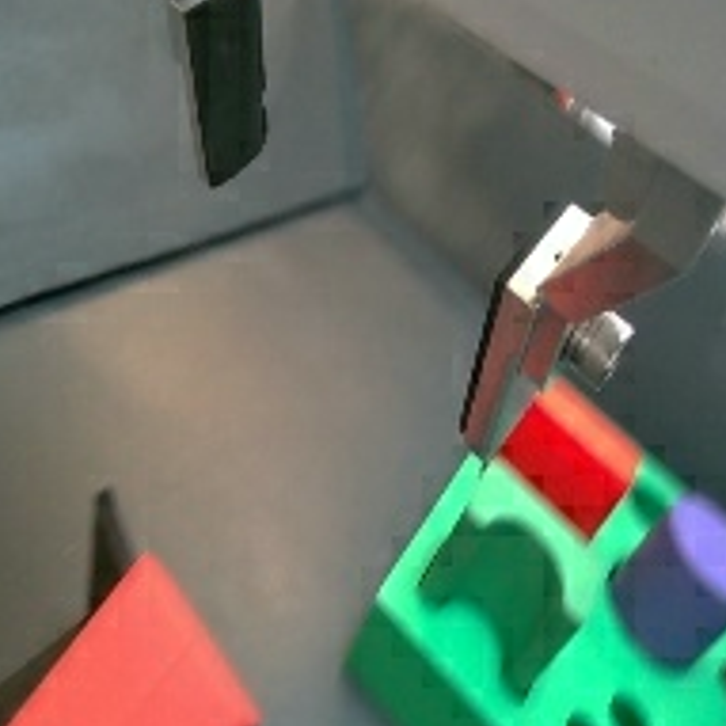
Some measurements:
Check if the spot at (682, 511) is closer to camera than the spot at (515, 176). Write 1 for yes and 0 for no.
1
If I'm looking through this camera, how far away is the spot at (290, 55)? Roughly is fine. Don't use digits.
Fifty-five centimetres
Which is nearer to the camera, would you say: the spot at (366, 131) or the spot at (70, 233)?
The spot at (70, 233)
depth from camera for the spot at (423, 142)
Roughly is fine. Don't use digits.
Sixty centimetres
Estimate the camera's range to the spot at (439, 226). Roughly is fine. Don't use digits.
Sixty centimetres
